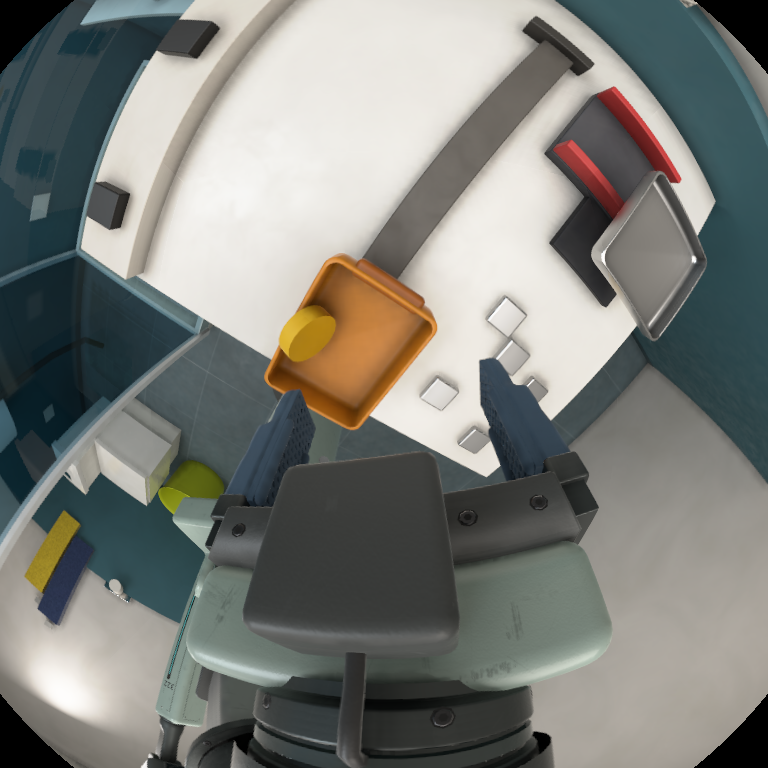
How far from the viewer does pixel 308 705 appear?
0.087 feet

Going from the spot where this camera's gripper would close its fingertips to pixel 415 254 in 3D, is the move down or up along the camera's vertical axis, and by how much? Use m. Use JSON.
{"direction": "up", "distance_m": 0.135}

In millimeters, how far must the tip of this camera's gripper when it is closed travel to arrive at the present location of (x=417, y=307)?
89

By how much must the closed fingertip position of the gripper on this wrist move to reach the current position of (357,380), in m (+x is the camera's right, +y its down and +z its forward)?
(-0.030, -0.010, 0.126)

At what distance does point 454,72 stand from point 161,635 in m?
2.752

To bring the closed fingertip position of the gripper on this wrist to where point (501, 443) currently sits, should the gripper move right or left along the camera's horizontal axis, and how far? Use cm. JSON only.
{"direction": "right", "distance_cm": 4.6}

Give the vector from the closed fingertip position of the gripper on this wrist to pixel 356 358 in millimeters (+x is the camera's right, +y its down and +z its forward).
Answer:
(-29, -30, 114)

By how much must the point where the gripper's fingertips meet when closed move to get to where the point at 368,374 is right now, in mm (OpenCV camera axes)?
(-19, -16, 122)

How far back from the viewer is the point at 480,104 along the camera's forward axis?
0.188m

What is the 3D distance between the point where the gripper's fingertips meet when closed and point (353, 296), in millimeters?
120

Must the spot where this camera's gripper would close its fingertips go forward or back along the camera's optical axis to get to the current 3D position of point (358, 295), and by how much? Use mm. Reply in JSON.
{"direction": "forward", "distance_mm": 83}

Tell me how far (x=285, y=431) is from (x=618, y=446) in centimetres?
172.2

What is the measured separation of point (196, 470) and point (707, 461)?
2822 mm

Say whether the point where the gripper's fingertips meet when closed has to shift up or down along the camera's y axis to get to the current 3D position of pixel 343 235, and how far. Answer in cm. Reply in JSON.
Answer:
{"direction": "up", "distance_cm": 15.4}

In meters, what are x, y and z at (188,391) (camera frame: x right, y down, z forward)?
(-1.095, 0.042, 1.418)

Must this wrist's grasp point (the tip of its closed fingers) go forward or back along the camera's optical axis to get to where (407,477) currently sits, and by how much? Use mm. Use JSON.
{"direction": "back", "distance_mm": 108}

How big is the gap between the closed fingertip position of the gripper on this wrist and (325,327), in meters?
0.106

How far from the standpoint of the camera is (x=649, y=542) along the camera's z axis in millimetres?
800

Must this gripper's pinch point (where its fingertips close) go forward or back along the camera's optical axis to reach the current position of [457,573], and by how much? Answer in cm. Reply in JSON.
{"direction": "back", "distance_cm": 10.7}

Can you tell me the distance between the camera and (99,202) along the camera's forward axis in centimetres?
17.8
